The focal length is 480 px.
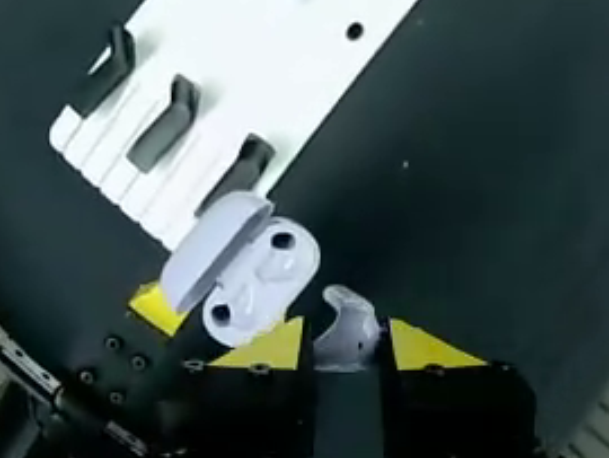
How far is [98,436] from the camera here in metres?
0.172

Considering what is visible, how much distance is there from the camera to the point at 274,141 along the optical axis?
0.323 meters

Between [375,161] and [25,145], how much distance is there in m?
0.275

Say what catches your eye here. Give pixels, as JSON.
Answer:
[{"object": "small pale earbud", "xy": [343, 328]}]

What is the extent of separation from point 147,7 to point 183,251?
0.793 ft

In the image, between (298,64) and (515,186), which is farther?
(515,186)

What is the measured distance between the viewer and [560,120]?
330mm

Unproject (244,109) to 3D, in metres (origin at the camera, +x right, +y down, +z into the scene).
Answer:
(-0.042, -0.082, 0.320)

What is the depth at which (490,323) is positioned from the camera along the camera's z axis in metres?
0.353

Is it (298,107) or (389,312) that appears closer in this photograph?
(298,107)

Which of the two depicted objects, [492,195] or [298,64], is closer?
[298,64]

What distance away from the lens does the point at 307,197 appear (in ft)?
1.103

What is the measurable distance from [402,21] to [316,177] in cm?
13.1

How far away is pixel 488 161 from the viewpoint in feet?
1.096

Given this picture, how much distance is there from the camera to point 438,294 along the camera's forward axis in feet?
1.143

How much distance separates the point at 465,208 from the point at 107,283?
0.277m

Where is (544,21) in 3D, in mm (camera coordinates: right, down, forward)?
(192, -161, 318)

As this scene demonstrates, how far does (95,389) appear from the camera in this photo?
174 mm
